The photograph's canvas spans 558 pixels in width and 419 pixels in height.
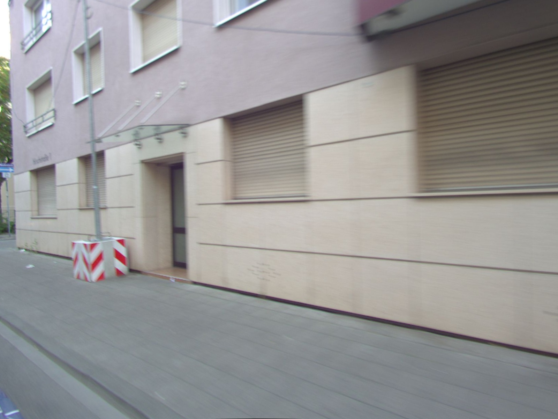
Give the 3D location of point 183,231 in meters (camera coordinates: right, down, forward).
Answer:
(-1.99, 0.44, 7.16)

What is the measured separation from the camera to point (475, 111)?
3611mm

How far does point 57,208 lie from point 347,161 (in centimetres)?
1019

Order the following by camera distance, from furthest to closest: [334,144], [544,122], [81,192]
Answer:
[81,192] → [334,144] → [544,122]

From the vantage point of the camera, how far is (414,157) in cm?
369

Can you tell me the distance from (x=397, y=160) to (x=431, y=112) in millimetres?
643

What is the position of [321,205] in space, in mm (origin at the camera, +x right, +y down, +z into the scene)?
(524, -55, 4393)

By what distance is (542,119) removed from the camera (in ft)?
10.8

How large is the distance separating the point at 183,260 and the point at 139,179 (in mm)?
2006

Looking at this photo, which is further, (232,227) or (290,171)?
(232,227)

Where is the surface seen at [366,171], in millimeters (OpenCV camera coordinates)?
(985, -423, 4009)

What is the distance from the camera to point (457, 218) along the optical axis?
11.4 feet

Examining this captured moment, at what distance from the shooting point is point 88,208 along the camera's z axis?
849cm

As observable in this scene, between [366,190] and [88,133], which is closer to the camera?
[366,190]

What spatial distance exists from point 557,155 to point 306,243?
8.75ft

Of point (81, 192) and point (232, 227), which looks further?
point (81, 192)

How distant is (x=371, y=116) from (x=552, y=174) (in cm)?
173

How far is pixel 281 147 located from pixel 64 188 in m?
7.68

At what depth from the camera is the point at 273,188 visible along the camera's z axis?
5.17 meters

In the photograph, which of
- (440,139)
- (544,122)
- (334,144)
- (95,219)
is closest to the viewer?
(544,122)

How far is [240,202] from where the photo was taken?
528 cm

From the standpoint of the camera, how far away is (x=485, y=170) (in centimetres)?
359

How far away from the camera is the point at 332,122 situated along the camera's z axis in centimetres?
424
